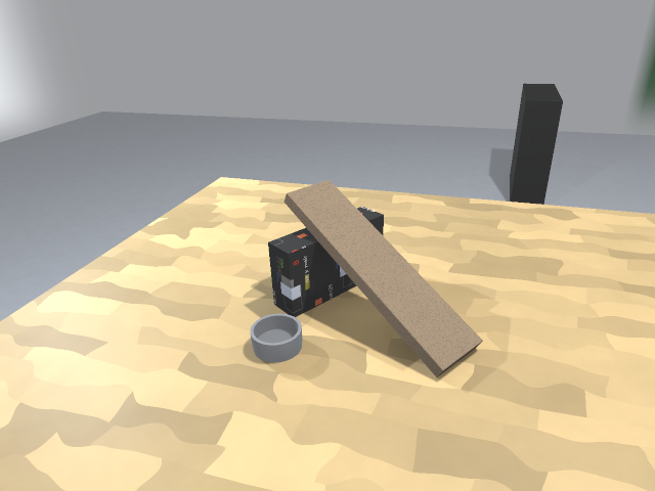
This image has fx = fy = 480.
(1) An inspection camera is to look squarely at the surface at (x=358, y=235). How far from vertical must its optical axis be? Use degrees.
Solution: 26°.
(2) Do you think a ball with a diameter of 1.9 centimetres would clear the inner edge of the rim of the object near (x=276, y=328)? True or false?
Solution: True.
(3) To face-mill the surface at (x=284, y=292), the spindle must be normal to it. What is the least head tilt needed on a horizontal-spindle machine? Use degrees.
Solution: 0°.
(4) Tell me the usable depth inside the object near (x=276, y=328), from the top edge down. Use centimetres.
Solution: 1.5 centimetres.
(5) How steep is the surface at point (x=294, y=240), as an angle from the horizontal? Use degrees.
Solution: 0°.
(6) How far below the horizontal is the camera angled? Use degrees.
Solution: 27°.
